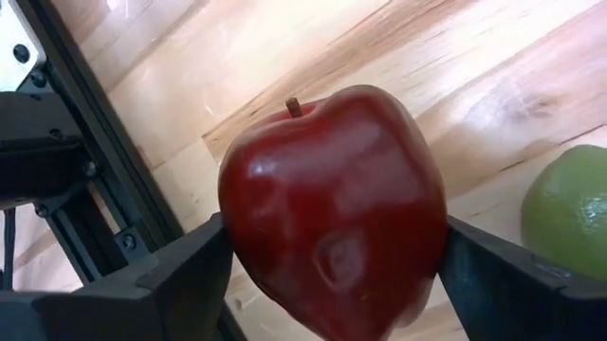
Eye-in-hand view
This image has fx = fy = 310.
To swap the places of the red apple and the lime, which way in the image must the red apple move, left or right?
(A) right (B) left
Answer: A
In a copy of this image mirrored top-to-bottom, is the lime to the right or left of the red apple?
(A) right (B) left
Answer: A
